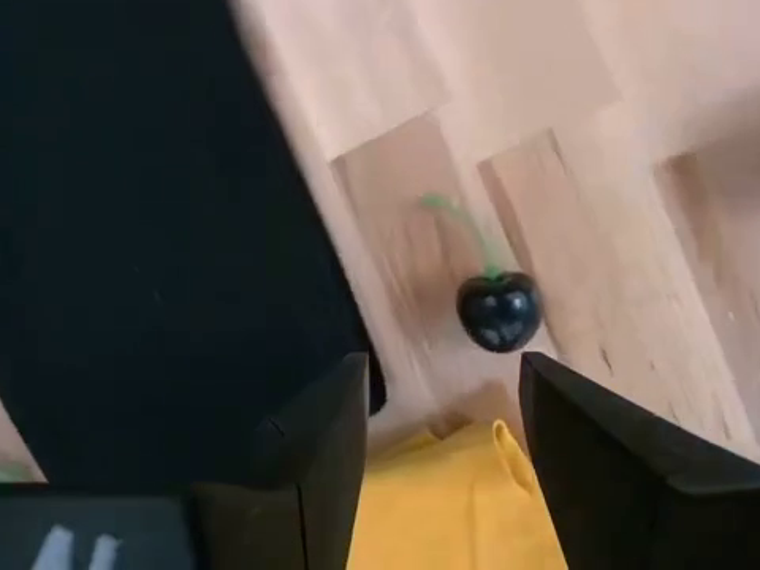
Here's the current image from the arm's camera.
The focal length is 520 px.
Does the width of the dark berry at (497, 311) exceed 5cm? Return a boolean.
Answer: false
